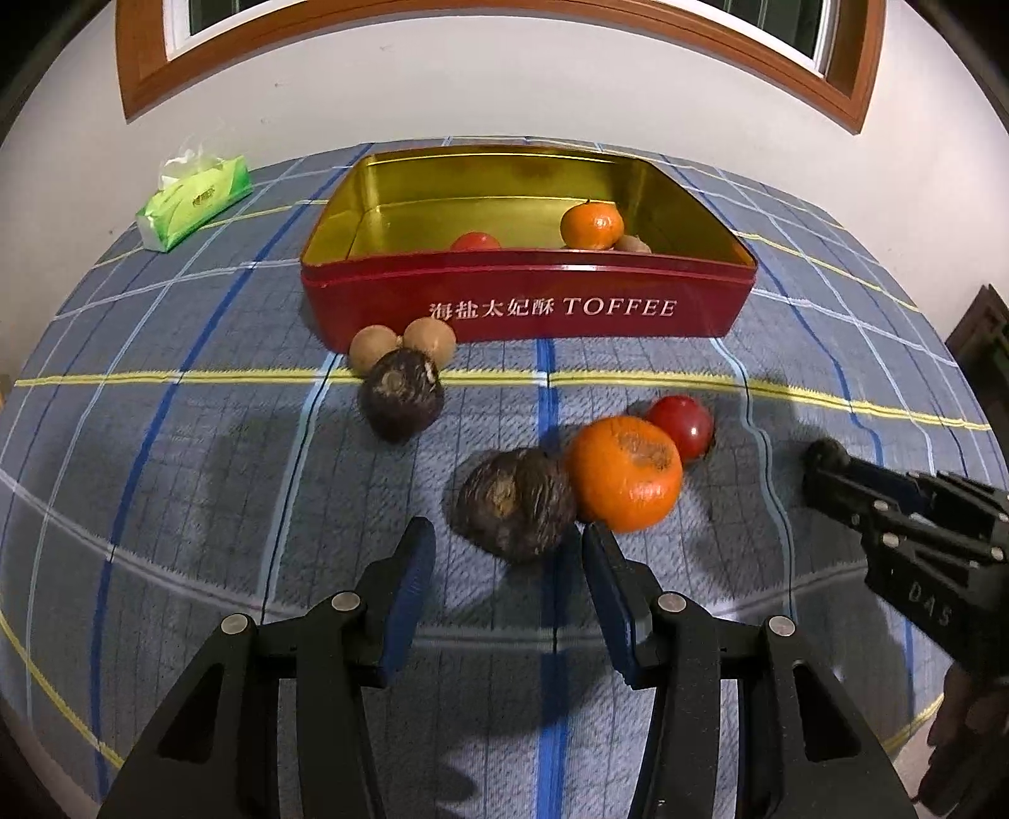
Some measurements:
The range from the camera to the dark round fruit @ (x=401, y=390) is 6 inches.
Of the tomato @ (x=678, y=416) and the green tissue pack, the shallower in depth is the tomato.
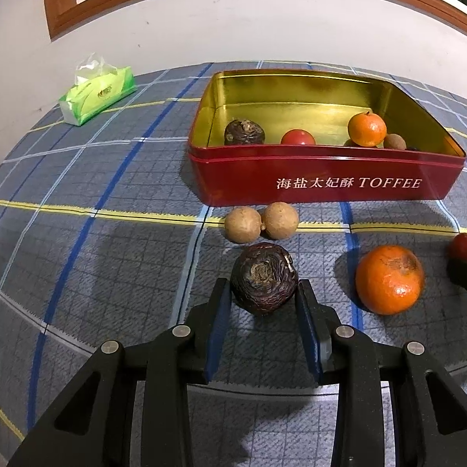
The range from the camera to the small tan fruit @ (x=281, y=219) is 6 inches.
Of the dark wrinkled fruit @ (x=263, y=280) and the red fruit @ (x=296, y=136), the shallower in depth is the dark wrinkled fruit.
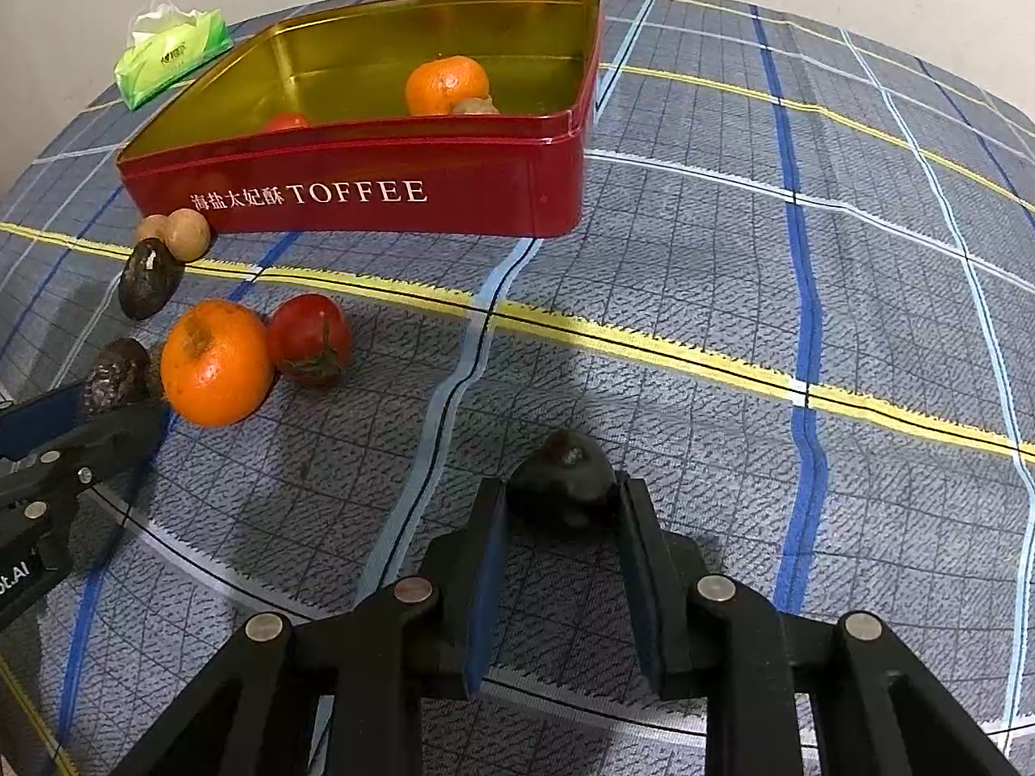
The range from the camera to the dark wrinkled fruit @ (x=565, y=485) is 4 inches.
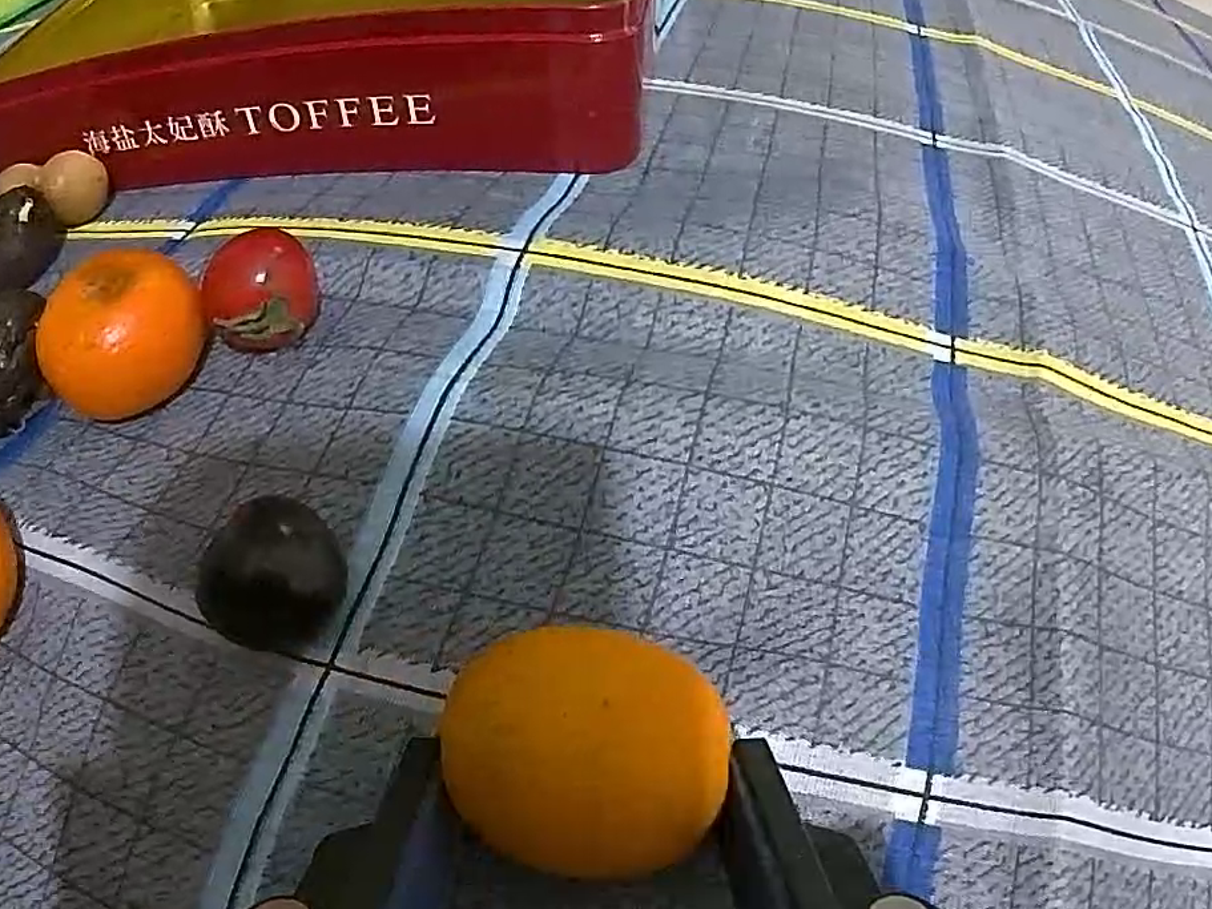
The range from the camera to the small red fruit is 6 inches.
